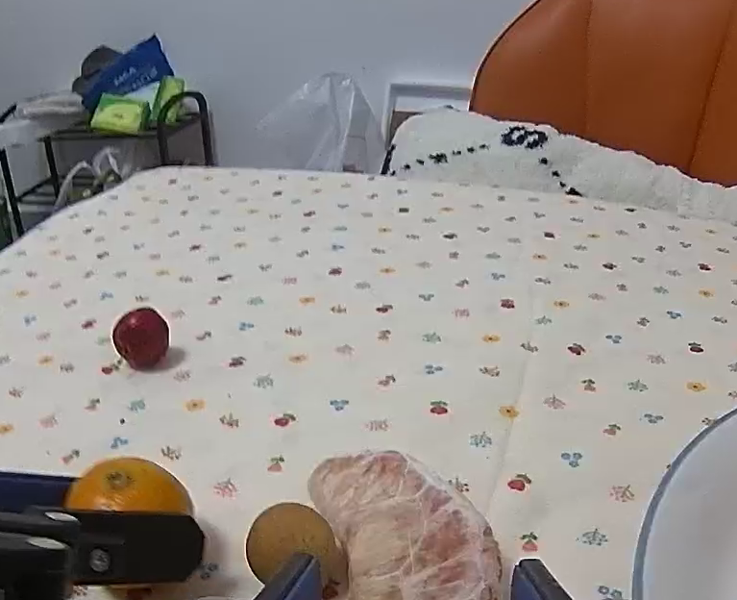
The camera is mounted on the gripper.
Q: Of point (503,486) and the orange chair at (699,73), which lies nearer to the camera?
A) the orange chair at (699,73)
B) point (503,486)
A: B
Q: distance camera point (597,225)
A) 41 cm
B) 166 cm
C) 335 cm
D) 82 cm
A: A
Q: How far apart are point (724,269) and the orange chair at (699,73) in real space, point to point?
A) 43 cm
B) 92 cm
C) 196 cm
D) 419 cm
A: A
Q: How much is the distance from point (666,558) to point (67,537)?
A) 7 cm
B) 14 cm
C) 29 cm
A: B
